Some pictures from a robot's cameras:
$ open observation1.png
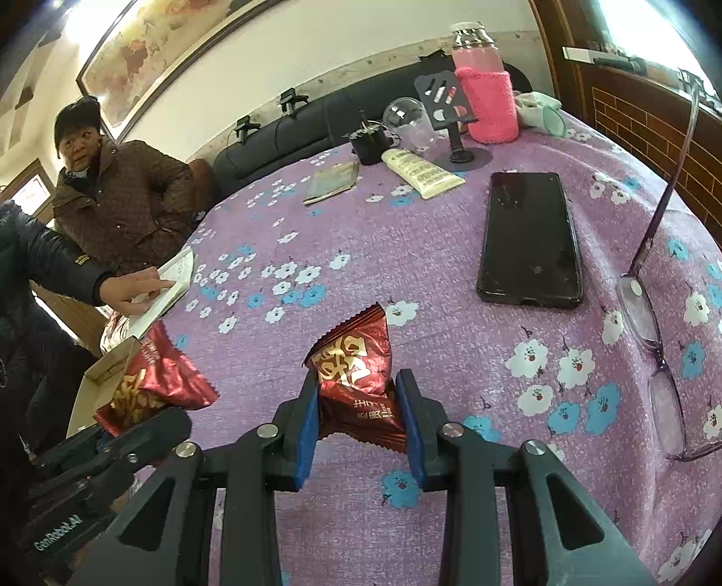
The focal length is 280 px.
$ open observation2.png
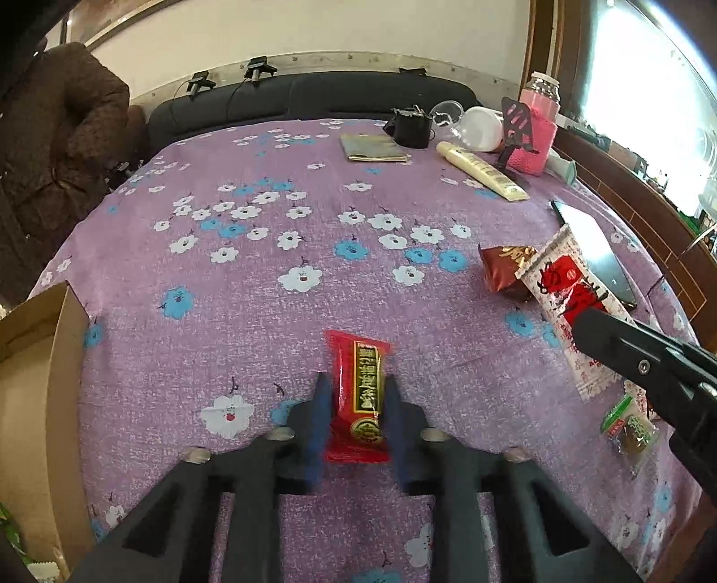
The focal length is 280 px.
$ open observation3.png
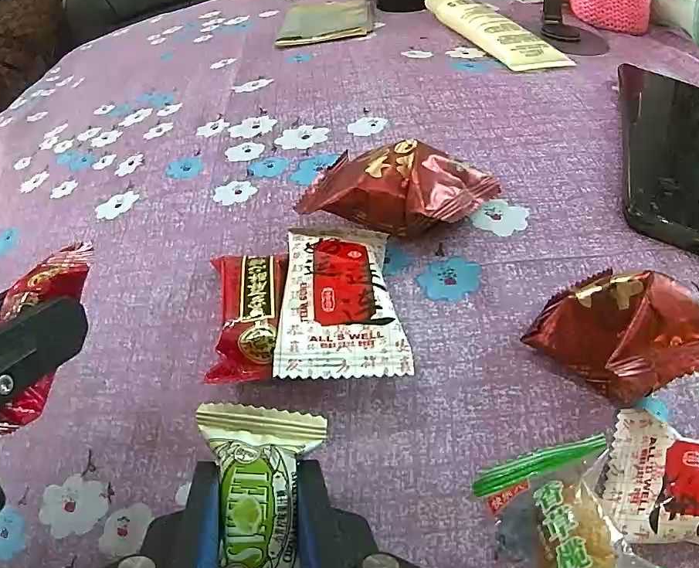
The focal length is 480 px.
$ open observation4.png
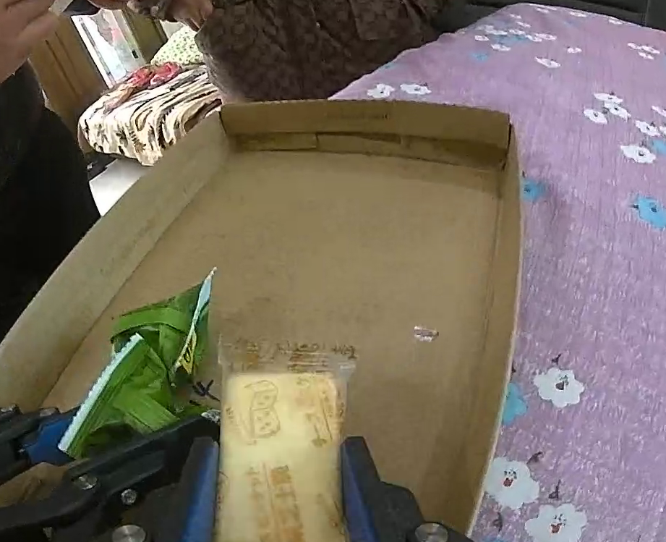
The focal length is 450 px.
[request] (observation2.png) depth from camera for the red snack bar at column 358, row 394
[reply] 110 mm
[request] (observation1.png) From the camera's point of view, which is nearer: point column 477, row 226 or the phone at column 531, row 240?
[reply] the phone at column 531, row 240
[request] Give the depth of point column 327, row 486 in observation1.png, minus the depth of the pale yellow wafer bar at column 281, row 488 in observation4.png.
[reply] 31 mm
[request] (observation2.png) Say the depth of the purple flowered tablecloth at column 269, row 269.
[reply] 178 mm
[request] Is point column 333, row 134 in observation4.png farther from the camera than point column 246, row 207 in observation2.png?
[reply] yes
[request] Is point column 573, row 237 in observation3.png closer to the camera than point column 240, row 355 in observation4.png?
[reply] no
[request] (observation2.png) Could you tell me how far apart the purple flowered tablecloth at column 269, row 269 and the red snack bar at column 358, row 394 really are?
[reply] 110 mm
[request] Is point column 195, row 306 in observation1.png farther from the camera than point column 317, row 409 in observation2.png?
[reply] yes
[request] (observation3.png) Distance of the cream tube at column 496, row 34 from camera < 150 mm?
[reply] no
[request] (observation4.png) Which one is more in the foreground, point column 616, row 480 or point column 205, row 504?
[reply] point column 205, row 504
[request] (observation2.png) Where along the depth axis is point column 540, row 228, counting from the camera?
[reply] 235 mm
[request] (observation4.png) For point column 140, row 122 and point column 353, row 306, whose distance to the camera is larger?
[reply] point column 140, row 122
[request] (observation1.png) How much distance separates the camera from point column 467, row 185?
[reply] 264 mm
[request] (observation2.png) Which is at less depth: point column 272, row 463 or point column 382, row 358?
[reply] point column 272, row 463
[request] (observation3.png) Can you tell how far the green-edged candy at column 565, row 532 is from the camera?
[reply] 87 mm
